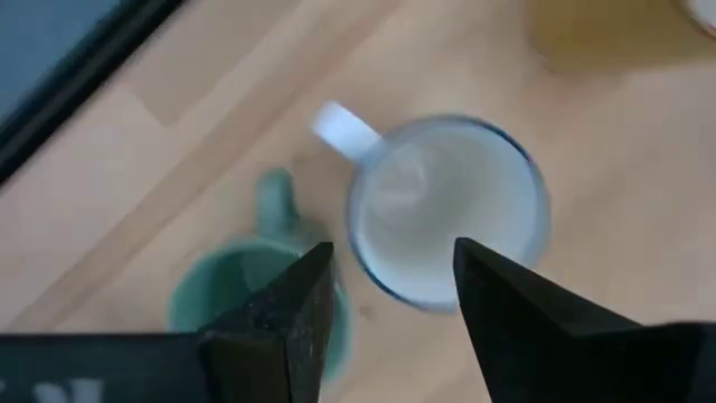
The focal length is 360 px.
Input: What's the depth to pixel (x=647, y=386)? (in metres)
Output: 0.044 metres.
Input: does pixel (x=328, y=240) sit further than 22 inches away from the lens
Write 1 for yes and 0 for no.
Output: 0
